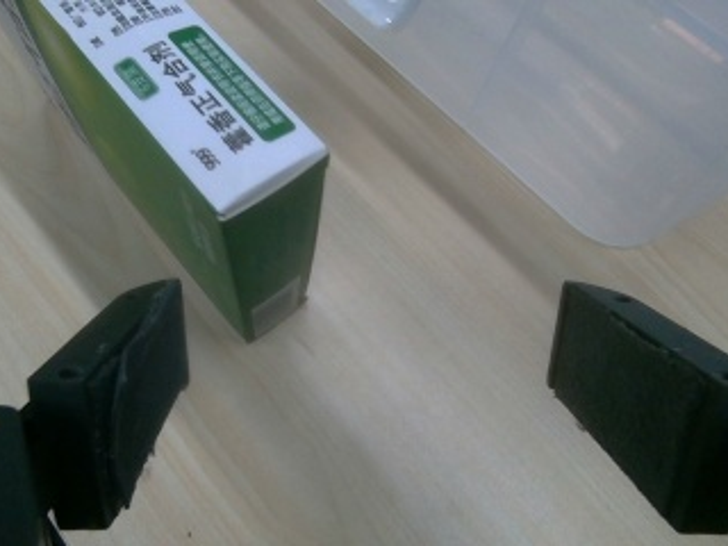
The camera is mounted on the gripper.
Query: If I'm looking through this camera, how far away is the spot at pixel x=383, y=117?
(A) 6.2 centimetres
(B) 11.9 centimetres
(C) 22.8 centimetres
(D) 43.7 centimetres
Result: (C) 22.8 centimetres
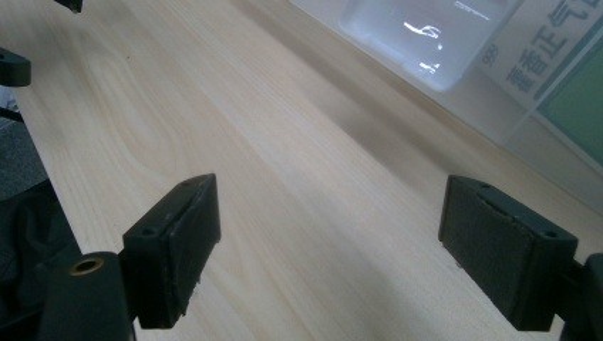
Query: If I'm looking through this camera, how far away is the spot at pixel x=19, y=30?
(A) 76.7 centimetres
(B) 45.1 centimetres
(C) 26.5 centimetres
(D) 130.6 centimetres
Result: (C) 26.5 centimetres
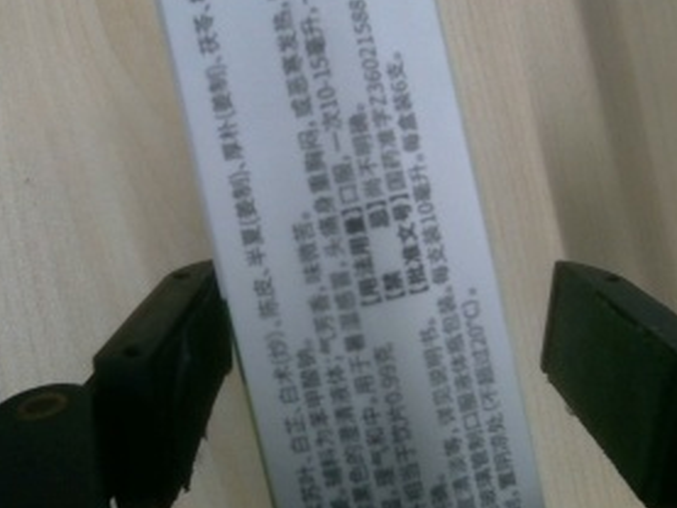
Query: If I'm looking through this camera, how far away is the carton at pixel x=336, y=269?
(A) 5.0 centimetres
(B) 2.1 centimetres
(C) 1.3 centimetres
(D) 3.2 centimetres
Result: (A) 5.0 centimetres
